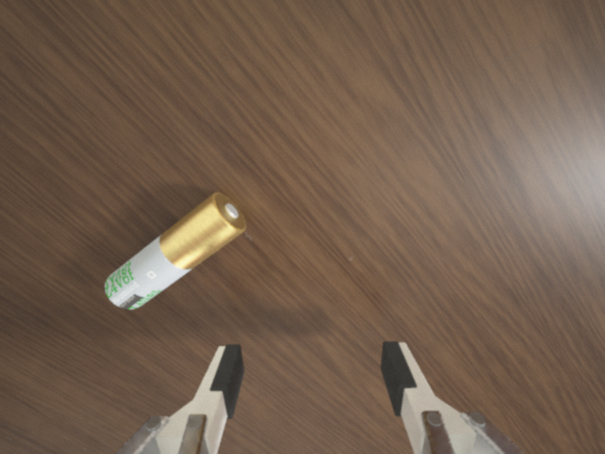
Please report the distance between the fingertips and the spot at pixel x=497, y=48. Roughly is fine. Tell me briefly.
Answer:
Around 16 cm, I'd say.
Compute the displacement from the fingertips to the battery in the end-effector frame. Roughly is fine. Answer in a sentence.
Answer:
You'd move 6 cm left, 6 cm up and 0 cm forward.
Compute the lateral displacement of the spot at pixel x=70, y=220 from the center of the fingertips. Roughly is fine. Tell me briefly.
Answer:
12 cm left, roughly.
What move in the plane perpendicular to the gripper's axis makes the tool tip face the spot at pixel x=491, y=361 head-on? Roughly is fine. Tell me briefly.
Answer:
Approximately 11 cm right and 3 cm down.
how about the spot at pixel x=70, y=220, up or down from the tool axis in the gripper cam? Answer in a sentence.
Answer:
It's up.
